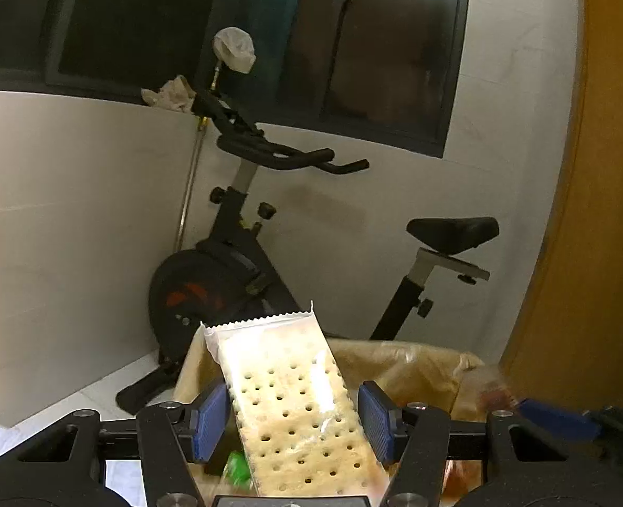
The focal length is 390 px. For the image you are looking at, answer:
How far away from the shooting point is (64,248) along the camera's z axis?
1.008 m

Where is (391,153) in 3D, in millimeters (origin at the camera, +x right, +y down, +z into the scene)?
(262, -331, 1250)

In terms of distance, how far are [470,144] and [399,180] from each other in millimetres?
265

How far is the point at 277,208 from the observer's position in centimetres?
143.7

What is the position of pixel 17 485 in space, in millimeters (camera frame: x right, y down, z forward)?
(-55, 42, 48)

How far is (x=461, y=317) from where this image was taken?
3.933ft

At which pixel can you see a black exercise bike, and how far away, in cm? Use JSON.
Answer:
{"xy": [248, 265], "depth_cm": 116.7}

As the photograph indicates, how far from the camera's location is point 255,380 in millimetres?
140

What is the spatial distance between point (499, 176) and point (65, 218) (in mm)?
1319

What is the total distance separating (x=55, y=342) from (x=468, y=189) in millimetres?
1388

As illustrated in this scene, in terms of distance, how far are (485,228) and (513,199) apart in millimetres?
338

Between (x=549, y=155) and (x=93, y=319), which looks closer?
(x=549, y=155)

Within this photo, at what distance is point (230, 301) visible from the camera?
1.181 meters

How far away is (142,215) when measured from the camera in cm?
131.0

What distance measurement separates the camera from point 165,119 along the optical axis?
1310mm

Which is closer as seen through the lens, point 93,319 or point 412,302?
point 412,302

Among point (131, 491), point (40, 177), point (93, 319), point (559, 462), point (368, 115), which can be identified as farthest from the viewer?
point (368, 115)

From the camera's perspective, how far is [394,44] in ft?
4.239
